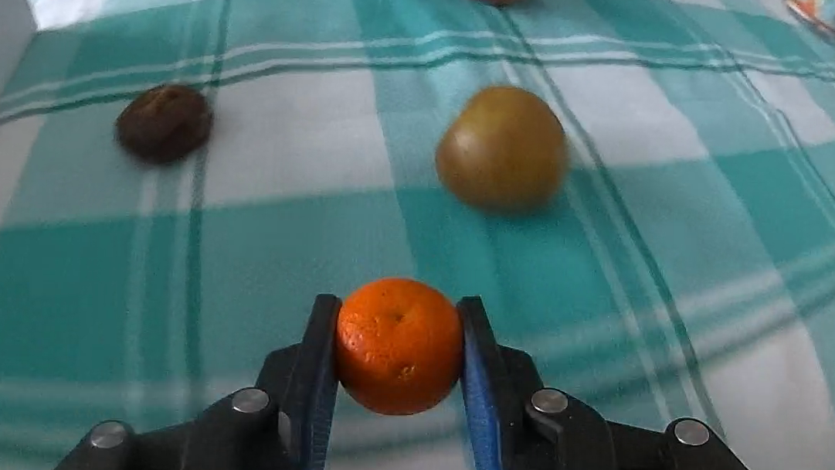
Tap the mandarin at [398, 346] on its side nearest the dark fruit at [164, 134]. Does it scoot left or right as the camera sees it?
Right
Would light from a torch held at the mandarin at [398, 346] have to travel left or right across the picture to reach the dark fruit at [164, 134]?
Left
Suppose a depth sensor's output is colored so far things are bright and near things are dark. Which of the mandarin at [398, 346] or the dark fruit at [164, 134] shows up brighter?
The dark fruit
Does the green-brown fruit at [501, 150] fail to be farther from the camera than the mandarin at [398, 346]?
No
